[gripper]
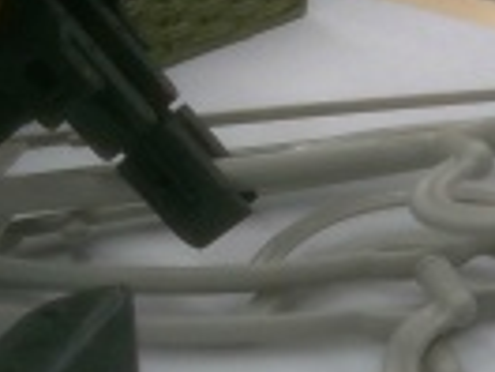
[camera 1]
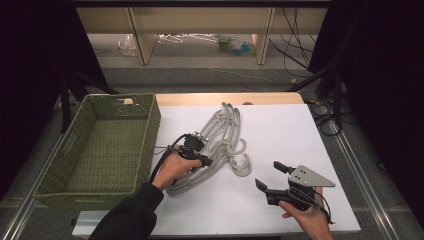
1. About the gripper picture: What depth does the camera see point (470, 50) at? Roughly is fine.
48 centimeters
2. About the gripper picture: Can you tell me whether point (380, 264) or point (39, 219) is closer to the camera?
Point (380, 264)
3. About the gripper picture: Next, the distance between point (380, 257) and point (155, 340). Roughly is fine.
8 centimeters
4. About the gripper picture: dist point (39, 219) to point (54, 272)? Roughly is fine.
6 centimeters
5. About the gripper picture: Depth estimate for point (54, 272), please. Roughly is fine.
30 centimeters
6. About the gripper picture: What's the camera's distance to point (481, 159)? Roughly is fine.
32 centimeters
